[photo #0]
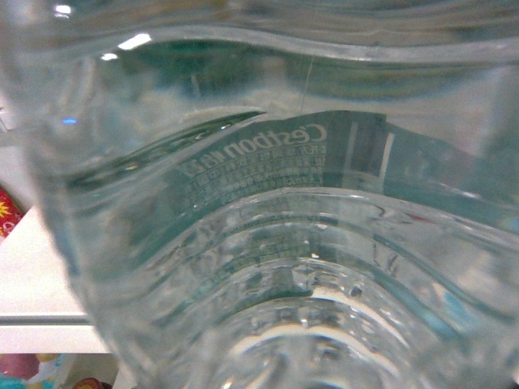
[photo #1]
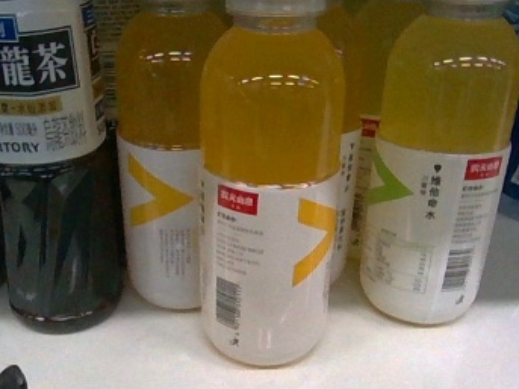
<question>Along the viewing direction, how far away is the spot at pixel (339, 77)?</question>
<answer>Somewhere near 25.7cm.</answer>
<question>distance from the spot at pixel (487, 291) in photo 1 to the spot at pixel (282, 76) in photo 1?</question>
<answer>Roughly 20.6cm.</answer>
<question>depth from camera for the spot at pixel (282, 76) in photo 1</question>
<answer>Looks like 24.3cm.</answer>
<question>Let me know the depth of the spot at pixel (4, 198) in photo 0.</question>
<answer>Maybe 62.3cm.</answer>
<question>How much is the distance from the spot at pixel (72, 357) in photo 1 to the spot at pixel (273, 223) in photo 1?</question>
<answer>It comes to 12.9cm.</answer>
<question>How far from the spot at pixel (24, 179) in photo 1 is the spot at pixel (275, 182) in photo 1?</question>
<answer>Somewhere around 11.7cm.</answer>
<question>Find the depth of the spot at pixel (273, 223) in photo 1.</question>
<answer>It's 25.4cm away.</answer>
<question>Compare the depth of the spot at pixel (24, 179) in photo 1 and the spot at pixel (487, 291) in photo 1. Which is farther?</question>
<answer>The spot at pixel (487, 291) in photo 1 is more distant.</answer>
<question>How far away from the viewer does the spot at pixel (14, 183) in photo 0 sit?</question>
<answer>It's 61.0cm away.</answer>
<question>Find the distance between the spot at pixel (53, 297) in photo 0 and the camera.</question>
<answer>That's 27.4cm.</answer>
